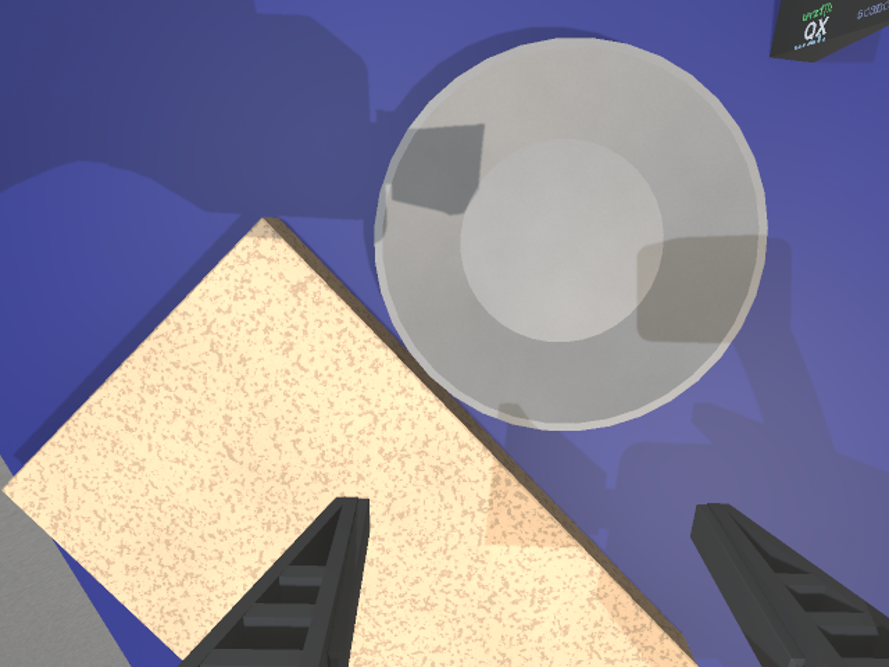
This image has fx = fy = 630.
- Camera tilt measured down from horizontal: 80 degrees
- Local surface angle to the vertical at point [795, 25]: 17 degrees
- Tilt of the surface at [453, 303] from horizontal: 30 degrees
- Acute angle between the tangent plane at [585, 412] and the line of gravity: 56 degrees
